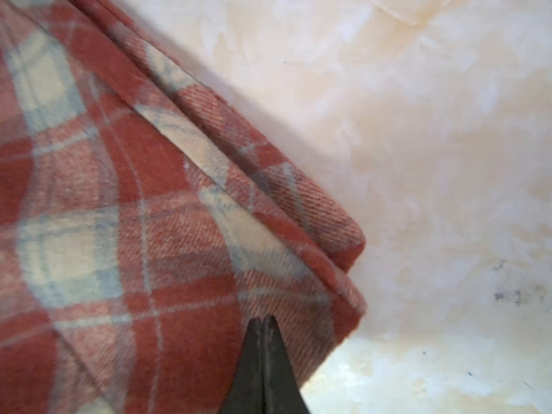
Operator: Tell me if the plaid skirt at [120, 214] is beyond 2 in from the camera. Return a boolean.
Robot: true
Operator: Camera-to-point at [220, 55] range? Report lengths in inches. A rough figure will do.
Robot: roughly 5 in
Operator: please estimate depth for the point at [473, 219]
Report lengths in inches. A rough figure will do.
Robot: roughly 5 in
